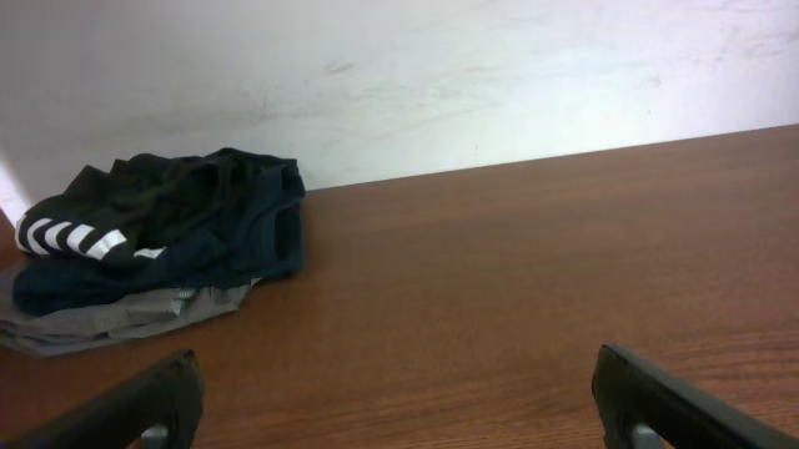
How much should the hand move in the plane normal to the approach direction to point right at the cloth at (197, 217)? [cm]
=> The gripper should go 19.8 cm left and 9.4 cm down.
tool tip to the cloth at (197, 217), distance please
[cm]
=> Distance is 35.9 cm.
